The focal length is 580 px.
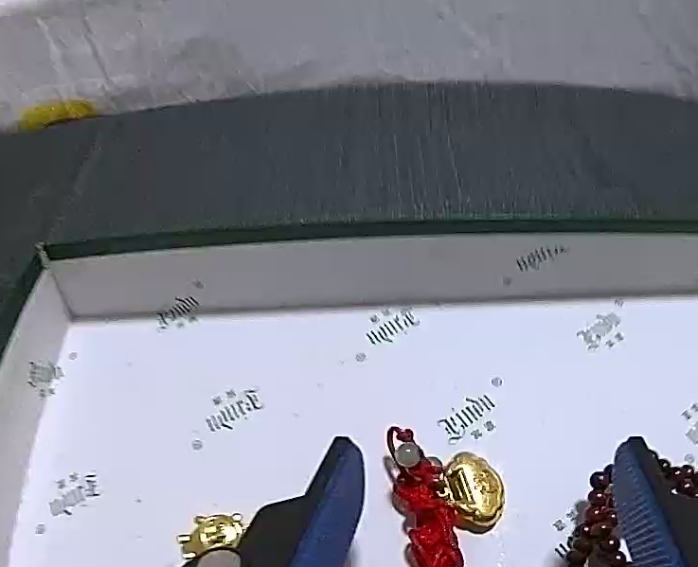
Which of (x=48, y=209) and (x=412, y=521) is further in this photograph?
(x=48, y=209)

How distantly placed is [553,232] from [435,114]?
171mm

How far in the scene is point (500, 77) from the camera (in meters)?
0.371

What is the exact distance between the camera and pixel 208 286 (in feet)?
0.651

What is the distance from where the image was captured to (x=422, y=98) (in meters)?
0.346

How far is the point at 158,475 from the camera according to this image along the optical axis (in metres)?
0.162

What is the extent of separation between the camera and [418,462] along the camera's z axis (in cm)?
14.9

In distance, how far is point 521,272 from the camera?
19.2cm

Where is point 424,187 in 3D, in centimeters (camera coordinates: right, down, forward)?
(3.6, -4.6, 27.8)

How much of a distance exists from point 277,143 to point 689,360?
0.237 meters

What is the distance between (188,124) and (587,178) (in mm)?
237

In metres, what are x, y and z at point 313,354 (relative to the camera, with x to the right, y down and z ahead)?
(-0.012, 0.023, 0.190)

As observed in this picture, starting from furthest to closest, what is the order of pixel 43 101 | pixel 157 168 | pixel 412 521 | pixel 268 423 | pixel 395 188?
1. pixel 43 101
2. pixel 157 168
3. pixel 395 188
4. pixel 268 423
5. pixel 412 521

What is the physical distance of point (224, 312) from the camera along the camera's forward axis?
0.205m

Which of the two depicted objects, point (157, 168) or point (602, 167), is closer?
point (602, 167)

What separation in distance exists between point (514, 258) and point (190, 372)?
0.376 feet

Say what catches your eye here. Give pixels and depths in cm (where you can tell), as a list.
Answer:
- gold lock pendant [475,492]: 14.6 cm
- small gold charm [215,534]
- red knotted cord [432,528]
- shallow white-lined tray [451,265]: 19.2 cm

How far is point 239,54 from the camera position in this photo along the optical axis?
1.227ft
